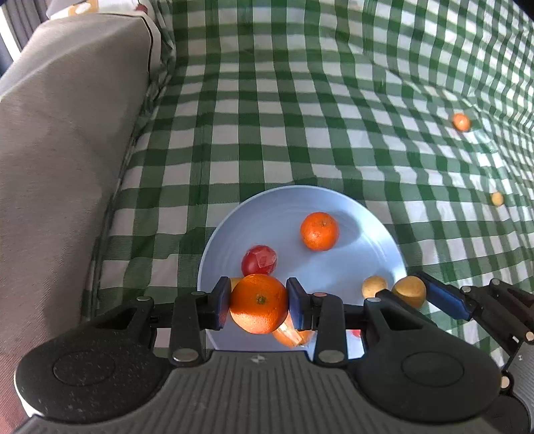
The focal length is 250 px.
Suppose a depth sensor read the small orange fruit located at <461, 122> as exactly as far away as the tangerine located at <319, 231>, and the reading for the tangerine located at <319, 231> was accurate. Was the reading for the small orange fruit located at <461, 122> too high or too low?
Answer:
too low
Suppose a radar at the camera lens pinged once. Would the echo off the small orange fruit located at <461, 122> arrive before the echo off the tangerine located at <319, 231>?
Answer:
no
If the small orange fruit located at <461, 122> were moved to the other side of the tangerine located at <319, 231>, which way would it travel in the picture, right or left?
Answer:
left
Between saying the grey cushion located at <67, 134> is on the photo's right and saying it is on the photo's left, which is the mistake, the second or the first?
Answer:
the first
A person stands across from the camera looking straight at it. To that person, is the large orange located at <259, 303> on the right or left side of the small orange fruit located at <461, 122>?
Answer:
right
